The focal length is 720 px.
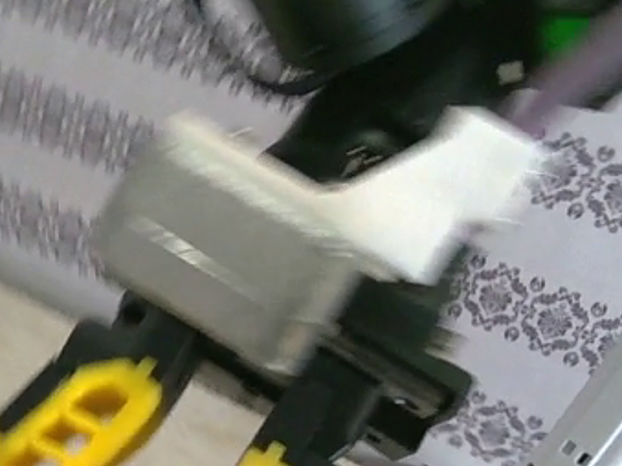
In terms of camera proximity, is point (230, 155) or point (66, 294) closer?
point (230, 155)

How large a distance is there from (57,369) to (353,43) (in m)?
0.11

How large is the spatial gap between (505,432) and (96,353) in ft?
2.23

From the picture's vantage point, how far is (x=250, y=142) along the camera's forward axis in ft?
2.56

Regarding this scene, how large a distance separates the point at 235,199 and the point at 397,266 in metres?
0.03

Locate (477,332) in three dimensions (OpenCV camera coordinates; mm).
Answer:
(168, 103, 764)

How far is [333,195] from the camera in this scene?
11.7cm

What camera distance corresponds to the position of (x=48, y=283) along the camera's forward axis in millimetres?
878

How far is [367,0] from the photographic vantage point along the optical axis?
0.19 m

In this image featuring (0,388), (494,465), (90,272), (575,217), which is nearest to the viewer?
(0,388)

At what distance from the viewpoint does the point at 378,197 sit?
0.12 metres

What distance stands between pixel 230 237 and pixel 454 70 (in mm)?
129

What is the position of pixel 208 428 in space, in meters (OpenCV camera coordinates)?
(-0.102, 0.197, 0.708)

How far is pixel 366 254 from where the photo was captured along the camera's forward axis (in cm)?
11.5

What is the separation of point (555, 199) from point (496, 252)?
0.07 metres

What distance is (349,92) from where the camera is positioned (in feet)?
0.71

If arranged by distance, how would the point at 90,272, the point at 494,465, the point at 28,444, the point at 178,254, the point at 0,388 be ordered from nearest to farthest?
the point at 178,254, the point at 28,444, the point at 0,388, the point at 494,465, the point at 90,272

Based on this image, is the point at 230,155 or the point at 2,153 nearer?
the point at 230,155

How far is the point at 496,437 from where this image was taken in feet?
2.55

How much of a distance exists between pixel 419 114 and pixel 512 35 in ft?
0.14

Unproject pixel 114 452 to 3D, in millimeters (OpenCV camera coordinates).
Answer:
(-47, 52, 165)

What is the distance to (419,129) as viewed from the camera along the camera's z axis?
0.21 m

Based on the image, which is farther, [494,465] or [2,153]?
[2,153]
